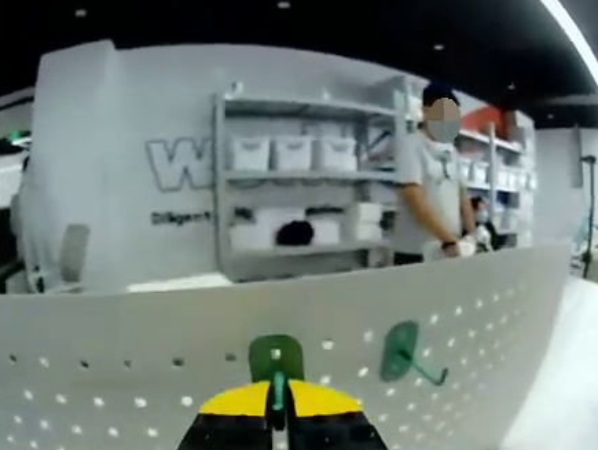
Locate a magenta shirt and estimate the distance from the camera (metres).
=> I don't see a magenta shirt.
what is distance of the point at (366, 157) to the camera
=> 2.60 metres
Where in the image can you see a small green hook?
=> (275, 358)
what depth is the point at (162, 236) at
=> 2.38 metres
